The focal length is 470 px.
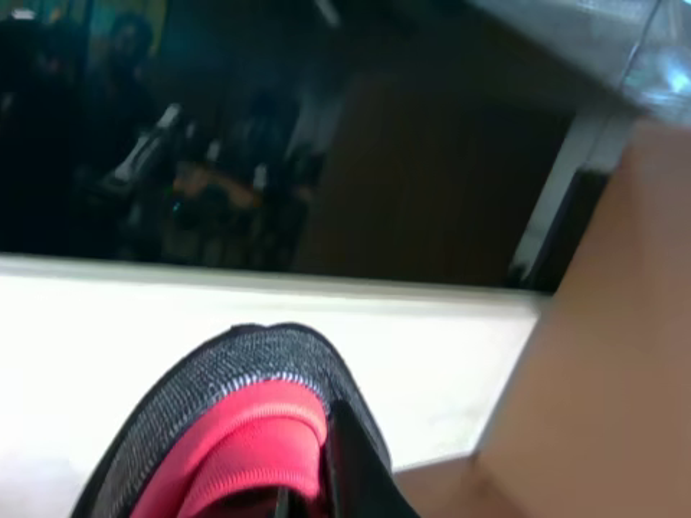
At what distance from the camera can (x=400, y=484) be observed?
3.029 feet

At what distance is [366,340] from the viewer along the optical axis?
0.747 meters

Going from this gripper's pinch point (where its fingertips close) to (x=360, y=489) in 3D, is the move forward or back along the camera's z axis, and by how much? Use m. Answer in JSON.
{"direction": "back", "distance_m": 0.033}

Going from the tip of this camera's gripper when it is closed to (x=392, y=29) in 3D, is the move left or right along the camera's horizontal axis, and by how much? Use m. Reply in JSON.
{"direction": "right", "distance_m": 0.077}

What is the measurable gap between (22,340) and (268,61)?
0.445 meters

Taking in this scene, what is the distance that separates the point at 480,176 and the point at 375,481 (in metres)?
0.908

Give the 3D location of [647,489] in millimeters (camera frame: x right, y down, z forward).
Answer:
(501, 387, 823)

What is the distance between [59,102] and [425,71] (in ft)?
1.743

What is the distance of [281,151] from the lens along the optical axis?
26.37 inches

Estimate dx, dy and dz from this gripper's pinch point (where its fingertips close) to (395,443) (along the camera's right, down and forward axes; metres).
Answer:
(0.103, 0.324, 0.820)

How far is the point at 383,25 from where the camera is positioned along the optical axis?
26.99 inches

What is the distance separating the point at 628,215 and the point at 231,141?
739 millimetres

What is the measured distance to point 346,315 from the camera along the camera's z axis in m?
0.701

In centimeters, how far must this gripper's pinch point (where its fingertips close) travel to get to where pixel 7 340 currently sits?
47.9

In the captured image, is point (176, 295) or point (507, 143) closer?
point (176, 295)

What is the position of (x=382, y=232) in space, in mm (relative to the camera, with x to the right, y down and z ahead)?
(62, -47, 832)

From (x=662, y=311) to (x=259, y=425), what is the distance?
0.943 m

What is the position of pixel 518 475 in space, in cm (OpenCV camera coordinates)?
(35.2, 44.5, 98.7)

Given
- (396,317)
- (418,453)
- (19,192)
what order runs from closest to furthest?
1. (19,192)
2. (396,317)
3. (418,453)

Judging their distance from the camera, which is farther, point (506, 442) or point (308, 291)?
point (506, 442)

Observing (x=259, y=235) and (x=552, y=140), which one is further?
(x=552, y=140)

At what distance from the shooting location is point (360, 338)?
2.425 feet

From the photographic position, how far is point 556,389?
37.85 inches

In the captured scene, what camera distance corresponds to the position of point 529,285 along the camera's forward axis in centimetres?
109.5

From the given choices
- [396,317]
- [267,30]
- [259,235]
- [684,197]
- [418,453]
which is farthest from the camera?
[418,453]

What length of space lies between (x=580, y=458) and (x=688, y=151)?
577 millimetres

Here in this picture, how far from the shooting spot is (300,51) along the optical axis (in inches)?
24.82
